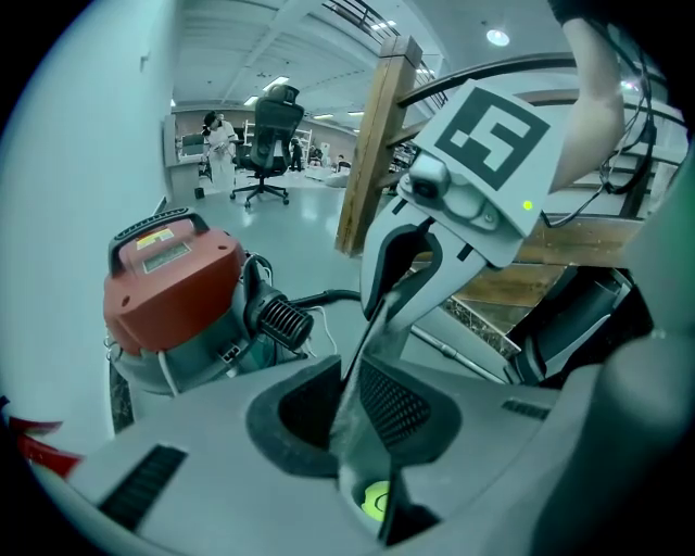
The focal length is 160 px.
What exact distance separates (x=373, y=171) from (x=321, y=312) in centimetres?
71.3

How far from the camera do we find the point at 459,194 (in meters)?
0.089

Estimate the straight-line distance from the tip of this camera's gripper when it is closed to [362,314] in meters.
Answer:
0.603

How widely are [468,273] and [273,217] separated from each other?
1502 millimetres

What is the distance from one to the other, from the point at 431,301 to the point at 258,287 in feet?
0.616

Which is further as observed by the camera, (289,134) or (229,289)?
(289,134)

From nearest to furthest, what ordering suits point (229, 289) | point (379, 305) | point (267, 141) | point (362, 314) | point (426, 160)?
point (426, 160) → point (379, 305) → point (229, 289) → point (362, 314) → point (267, 141)

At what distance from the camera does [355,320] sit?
2.183 ft

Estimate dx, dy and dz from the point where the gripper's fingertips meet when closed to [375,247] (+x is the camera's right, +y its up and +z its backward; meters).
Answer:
(0.018, 0.081, -0.036)

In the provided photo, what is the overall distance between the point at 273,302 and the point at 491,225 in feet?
0.705

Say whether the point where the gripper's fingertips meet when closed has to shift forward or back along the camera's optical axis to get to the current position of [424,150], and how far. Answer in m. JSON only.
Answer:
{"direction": "back", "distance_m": 0.022}

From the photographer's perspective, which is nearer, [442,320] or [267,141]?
[442,320]

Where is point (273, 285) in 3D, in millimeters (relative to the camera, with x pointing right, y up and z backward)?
(-340, -35, -720)

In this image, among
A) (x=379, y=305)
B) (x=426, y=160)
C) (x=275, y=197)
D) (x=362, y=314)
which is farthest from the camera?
(x=275, y=197)

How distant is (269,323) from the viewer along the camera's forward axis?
0.172m

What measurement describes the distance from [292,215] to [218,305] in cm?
144.1

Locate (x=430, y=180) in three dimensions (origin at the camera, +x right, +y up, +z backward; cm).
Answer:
(5.3, 6.1, -8.8)

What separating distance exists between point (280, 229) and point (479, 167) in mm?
1274

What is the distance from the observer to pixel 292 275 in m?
0.802

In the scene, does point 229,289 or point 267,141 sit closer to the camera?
point 229,289

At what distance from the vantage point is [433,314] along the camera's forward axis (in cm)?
78.2

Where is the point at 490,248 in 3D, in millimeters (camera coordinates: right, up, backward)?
(98, 20, -90)

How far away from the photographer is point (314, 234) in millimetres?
1212

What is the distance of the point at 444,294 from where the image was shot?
11.1 cm

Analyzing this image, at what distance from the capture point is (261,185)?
5.030ft

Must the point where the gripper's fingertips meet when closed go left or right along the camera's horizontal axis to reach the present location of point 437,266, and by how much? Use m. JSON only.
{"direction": "right", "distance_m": 0.060}

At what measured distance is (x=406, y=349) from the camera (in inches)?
23.77
